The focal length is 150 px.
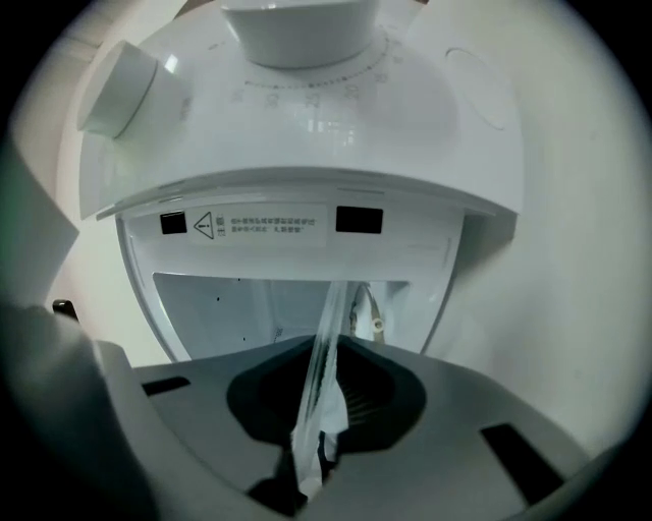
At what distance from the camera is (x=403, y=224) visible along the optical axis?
0.069 m

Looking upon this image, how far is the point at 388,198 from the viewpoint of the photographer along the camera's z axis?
63 mm

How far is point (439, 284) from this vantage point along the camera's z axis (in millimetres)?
89

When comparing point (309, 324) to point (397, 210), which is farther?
point (309, 324)

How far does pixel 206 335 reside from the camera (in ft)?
0.516

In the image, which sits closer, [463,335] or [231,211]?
[231,211]

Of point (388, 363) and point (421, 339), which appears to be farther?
point (421, 339)

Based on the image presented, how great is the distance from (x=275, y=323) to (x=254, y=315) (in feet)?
0.312

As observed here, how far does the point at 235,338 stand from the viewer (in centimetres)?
21.3

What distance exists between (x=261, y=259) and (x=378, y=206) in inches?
2.39

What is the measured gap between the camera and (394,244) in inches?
2.90

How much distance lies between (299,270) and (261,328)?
28.7 centimetres

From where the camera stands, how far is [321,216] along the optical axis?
0.217 feet

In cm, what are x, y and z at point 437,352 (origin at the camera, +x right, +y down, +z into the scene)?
(11.3, 9.6, 12.4)

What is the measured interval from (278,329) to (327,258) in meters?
0.362

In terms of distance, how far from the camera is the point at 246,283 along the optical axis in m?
0.255

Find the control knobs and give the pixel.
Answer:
[296,31]

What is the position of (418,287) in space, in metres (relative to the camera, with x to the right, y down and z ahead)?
(0.057, 0.018, 0.088)
